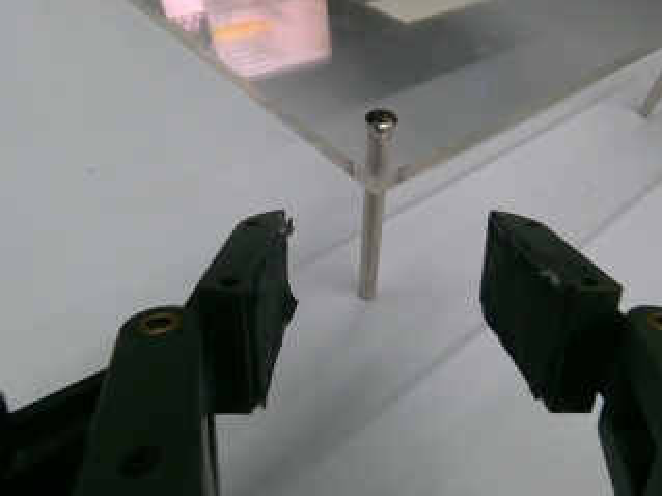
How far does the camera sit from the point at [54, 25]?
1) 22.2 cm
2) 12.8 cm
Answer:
1
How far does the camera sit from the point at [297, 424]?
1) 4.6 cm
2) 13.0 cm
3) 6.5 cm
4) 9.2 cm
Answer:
2
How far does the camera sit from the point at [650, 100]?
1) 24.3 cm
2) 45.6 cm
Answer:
1
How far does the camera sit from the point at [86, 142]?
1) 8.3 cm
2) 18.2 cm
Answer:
2
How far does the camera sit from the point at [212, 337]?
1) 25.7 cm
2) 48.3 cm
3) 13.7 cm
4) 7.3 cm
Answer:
4
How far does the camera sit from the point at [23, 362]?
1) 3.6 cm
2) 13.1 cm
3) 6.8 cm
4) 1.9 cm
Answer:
2
